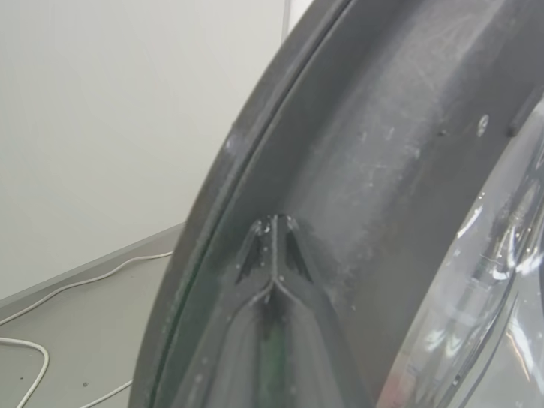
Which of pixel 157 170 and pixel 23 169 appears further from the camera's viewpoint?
pixel 157 170

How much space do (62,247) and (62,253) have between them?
0.02m

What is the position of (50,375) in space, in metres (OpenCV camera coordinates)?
(-0.440, 0.341, 0.727)

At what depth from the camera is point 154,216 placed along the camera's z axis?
103.1 cm

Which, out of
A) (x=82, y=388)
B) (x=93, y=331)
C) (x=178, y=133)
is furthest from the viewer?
(x=178, y=133)

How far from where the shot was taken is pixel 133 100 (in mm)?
865

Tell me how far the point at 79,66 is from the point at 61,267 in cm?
45.3

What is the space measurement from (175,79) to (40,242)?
1.621 feet

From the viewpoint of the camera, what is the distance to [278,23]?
1.15 meters

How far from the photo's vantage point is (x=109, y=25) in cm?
76.3

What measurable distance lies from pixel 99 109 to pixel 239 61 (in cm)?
44.8

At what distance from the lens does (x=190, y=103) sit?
3.274 feet

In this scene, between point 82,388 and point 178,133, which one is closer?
point 82,388

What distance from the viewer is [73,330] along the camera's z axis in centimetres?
83.9

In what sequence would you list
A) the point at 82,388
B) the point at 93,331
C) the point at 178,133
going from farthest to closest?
the point at 178,133, the point at 93,331, the point at 82,388

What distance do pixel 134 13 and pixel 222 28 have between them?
26.6cm

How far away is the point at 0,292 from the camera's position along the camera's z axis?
0.77m

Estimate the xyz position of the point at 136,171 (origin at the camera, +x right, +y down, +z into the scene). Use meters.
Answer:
(-0.340, -0.082, 0.934)

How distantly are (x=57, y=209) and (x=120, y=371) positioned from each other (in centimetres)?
37.2

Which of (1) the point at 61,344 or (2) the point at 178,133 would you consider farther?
(2) the point at 178,133

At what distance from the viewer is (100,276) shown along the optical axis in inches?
40.17

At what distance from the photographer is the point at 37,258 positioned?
2.656 ft

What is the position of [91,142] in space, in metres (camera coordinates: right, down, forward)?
(-0.400, -0.135, 0.820)
